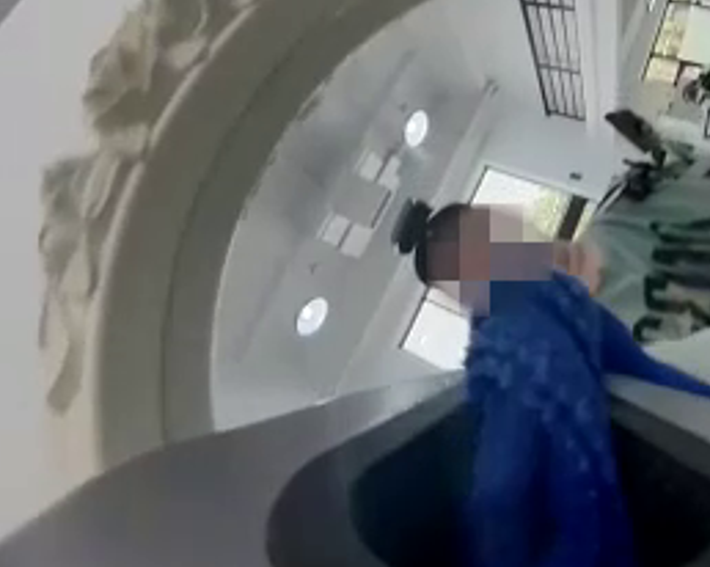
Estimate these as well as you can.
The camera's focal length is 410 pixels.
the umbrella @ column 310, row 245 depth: Not in this picture.
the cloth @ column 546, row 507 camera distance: 8 cm.
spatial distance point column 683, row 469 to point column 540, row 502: 3 cm.
